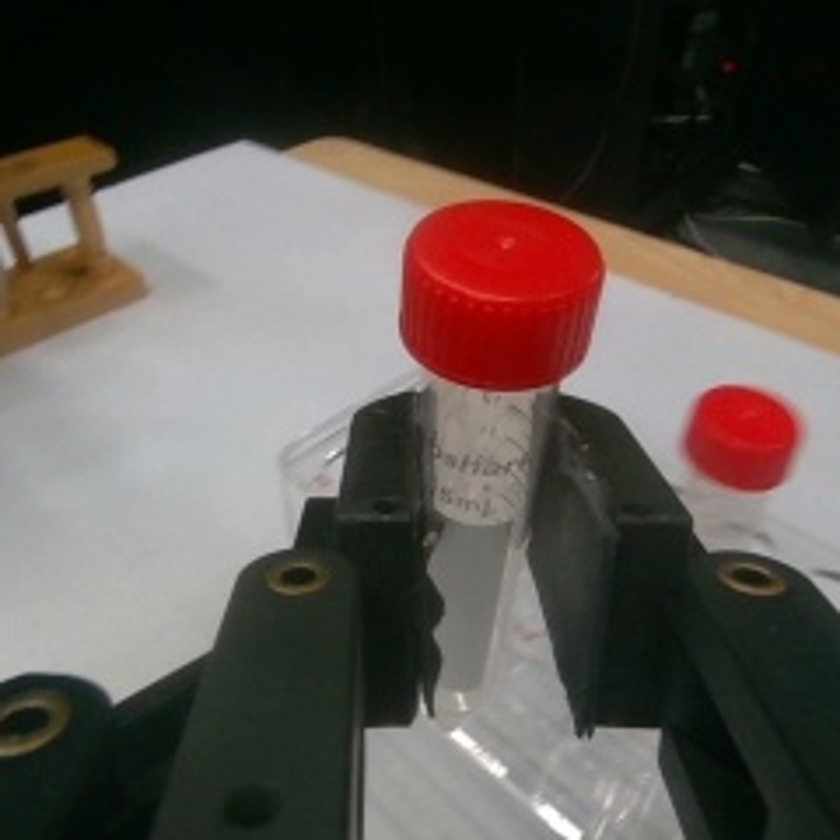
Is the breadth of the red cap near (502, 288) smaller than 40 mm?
Yes
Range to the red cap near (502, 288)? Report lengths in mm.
62 mm
